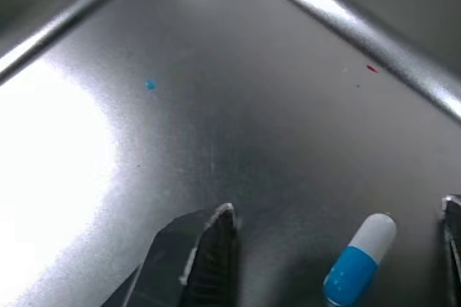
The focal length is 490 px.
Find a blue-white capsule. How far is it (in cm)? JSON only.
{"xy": [348, 279], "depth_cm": 9.6}
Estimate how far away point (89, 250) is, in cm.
10.4
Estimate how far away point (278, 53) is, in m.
0.12
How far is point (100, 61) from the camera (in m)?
0.12
